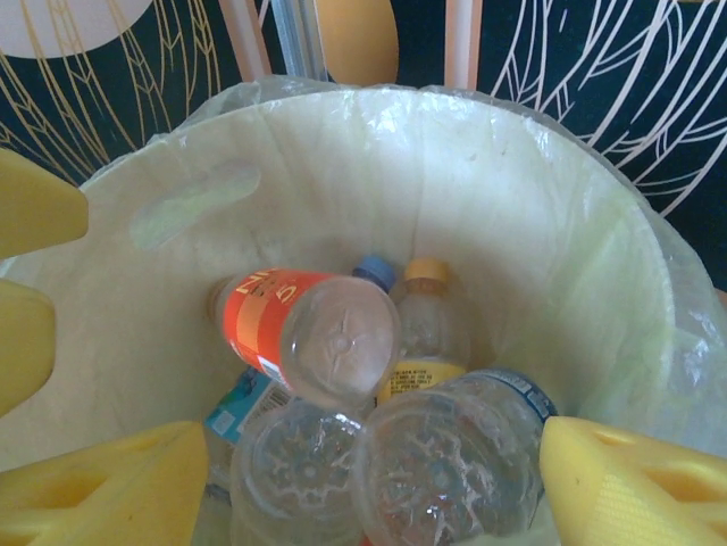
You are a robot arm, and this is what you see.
can u tell if the pale liner bag at pixel 591,262 is left or right of gripper Answer: Right
How far is the pale liner bag at pixel 591,262 from me, looking through this camera, in mm? Answer: About 202 millimetres
